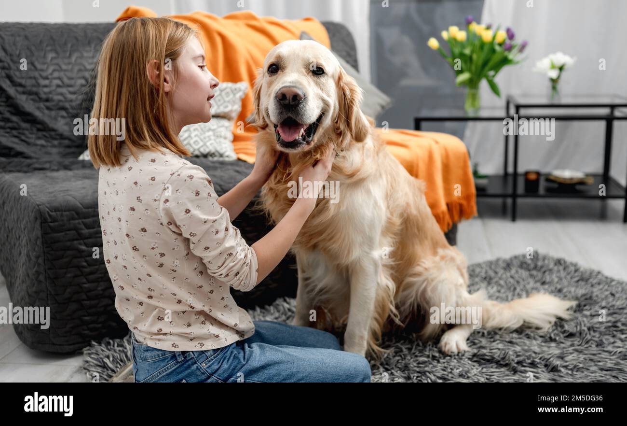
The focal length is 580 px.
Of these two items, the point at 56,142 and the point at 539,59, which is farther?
the point at 539,59

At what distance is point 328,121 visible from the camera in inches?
59.1

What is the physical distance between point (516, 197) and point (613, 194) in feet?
1.76

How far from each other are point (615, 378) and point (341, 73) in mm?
1191

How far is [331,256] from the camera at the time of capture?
5.55ft

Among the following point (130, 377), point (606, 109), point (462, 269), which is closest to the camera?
point (130, 377)

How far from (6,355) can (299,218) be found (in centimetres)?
122

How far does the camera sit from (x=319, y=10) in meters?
4.05

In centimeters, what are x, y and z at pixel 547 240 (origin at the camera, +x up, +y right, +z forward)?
(-15, 125, 310)

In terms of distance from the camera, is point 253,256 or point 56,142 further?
point 56,142

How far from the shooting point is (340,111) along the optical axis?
154cm

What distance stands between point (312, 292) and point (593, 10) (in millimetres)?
3162

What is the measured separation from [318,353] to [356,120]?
2.01 ft

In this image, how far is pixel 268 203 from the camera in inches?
66.2

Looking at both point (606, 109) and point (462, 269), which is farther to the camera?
point (606, 109)

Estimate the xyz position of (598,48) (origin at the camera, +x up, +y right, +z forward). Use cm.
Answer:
(111, 192, 391)

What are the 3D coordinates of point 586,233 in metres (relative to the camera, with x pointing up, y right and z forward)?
(-0.11, 1.51, 3.20)

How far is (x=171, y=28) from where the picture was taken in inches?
46.9

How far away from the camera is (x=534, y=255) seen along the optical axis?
2758mm

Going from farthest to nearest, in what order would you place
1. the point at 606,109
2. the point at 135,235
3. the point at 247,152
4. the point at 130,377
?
the point at 606,109 > the point at 247,152 > the point at 130,377 > the point at 135,235

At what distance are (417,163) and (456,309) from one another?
0.82 m

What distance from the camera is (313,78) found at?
1448 millimetres

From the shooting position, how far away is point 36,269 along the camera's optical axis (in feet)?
5.94
